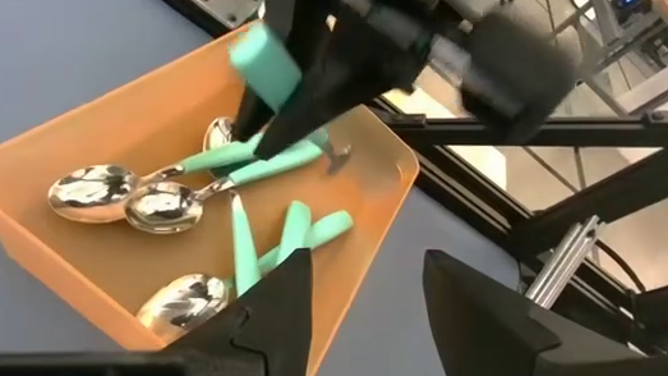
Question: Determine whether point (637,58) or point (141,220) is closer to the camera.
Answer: Point (141,220), it seems.

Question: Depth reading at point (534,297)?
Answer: It's 43.1 centimetres away.

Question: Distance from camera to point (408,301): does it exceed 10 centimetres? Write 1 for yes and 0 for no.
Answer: 1

